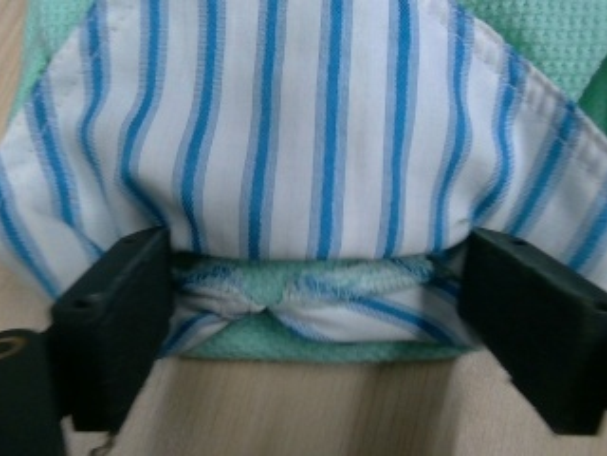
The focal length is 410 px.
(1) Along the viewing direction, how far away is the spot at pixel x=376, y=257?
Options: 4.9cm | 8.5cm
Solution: 8.5cm
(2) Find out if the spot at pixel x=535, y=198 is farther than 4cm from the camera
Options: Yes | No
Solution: Yes
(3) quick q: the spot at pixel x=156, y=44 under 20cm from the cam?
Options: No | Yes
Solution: Yes
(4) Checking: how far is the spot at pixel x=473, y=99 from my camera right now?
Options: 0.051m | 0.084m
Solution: 0.084m
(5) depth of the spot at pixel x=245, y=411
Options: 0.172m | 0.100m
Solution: 0.100m
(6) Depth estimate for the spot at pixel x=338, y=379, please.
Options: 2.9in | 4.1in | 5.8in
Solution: 4.1in
